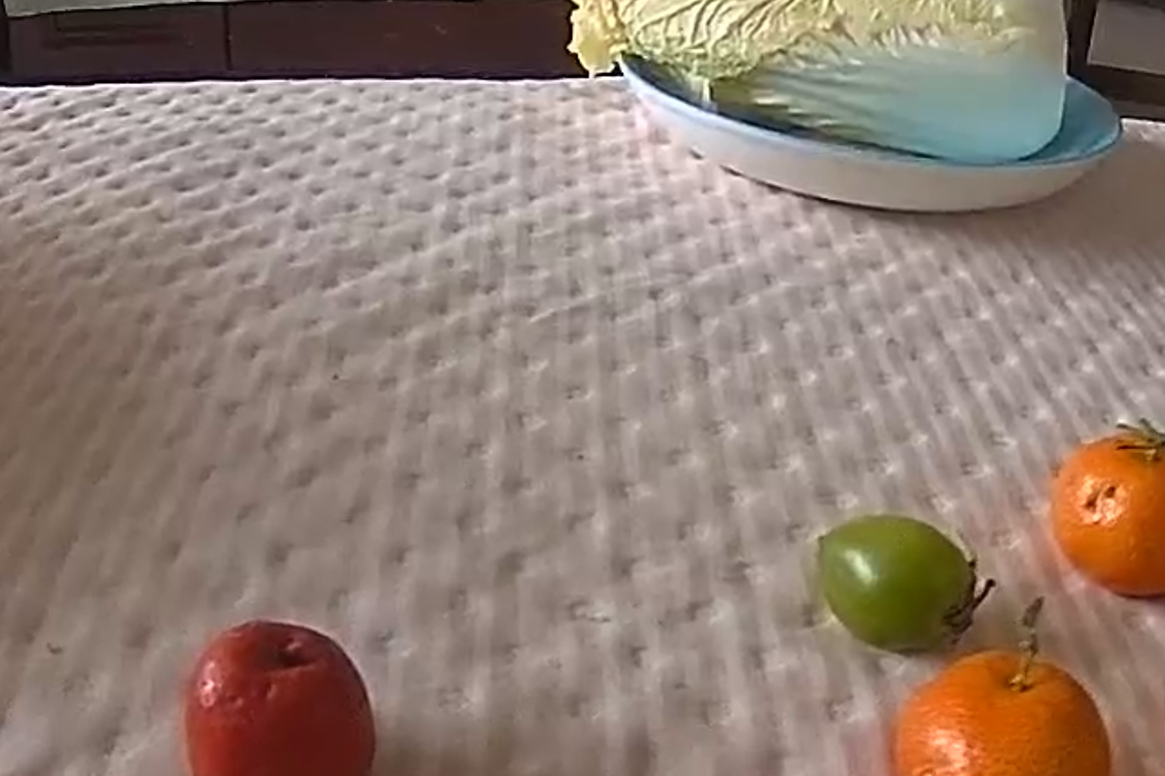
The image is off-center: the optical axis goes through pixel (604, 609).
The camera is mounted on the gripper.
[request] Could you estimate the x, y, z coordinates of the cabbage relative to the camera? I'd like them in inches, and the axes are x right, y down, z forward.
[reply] (4.5, -6.9, 18.5)
